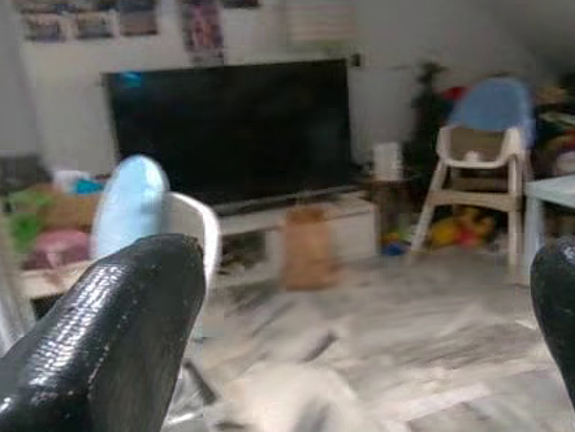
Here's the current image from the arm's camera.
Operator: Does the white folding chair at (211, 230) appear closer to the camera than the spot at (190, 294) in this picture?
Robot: Nope.
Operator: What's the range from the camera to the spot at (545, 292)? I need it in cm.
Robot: Close to 8.8 centimetres.
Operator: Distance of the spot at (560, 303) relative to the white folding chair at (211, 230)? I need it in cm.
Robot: Roughly 92.3 centimetres in a straight line.
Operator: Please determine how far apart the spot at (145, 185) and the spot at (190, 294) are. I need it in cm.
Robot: They're about 108.2 centimetres apart.
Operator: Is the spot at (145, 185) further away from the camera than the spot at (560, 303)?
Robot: Yep.
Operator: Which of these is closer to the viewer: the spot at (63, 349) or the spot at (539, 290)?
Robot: The spot at (63, 349) is nearer the lens.
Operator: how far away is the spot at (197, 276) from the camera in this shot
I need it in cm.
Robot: The depth is 10.0 centimetres.
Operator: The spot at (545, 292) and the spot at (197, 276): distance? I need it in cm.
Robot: My estimate is 6.3 centimetres.
